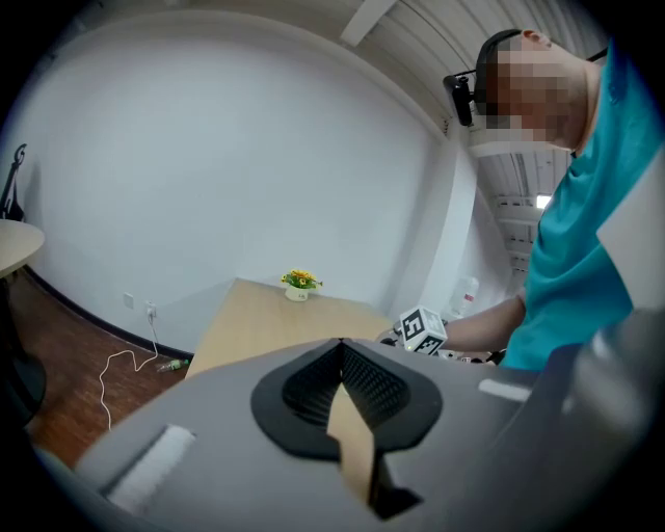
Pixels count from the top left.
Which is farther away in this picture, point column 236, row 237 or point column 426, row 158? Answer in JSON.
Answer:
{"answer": "point column 426, row 158"}
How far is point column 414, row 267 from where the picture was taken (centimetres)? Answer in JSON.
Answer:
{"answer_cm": 128.7}
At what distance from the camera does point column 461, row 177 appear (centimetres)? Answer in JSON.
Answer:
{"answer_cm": 112.3}
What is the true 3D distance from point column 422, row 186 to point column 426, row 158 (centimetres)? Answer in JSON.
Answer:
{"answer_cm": 30.2}
